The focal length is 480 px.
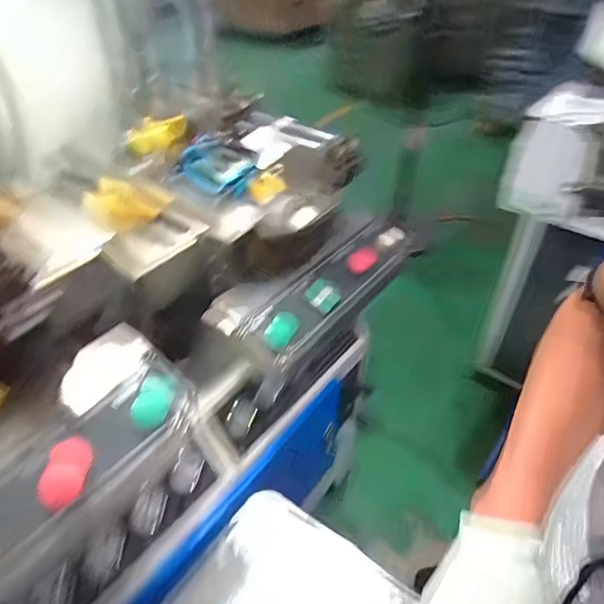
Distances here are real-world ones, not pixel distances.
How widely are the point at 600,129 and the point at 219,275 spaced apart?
0.850 metres

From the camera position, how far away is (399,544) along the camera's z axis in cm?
151.1

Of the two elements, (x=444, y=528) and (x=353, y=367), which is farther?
(x=444, y=528)

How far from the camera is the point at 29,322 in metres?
0.491

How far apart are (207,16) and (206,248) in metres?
0.344

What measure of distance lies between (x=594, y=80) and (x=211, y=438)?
3.660 ft

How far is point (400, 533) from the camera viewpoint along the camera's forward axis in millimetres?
1511

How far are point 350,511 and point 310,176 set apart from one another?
3.562 feet

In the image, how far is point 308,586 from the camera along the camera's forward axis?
643 millimetres

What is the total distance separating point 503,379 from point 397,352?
1.388 ft

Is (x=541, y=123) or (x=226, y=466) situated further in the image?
(x=541, y=123)

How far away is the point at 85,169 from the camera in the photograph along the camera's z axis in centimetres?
93.7

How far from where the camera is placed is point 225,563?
64.9cm

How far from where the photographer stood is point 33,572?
2.032 feet

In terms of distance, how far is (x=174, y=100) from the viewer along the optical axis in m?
0.901

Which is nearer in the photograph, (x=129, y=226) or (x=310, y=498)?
(x=129, y=226)

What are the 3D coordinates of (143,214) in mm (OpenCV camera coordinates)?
(-263, -145, 795)

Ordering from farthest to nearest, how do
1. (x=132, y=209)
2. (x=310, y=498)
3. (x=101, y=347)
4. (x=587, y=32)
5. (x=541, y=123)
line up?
(x=310, y=498), (x=587, y=32), (x=541, y=123), (x=132, y=209), (x=101, y=347)

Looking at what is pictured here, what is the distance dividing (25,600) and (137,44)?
2.862 ft

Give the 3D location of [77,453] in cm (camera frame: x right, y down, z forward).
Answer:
(-22.9, 15.5, 48.9)

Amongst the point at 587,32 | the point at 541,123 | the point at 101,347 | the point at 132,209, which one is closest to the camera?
the point at 101,347

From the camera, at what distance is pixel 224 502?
2.778 feet

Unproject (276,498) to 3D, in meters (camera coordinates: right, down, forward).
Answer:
(-0.040, 0.299, 0.730)
